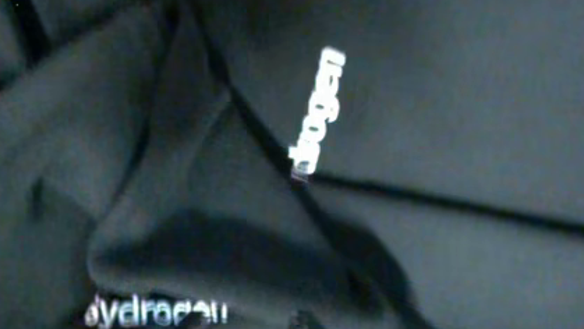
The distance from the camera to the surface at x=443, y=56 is 17.8 cm.
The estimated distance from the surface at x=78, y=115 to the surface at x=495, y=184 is 16.3 cm.
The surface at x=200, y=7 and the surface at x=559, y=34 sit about 13.8 cm from each other.
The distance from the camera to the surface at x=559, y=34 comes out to 18.5 cm.
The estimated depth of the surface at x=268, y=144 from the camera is 17.2 cm.
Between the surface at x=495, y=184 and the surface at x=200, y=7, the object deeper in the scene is the surface at x=495, y=184.
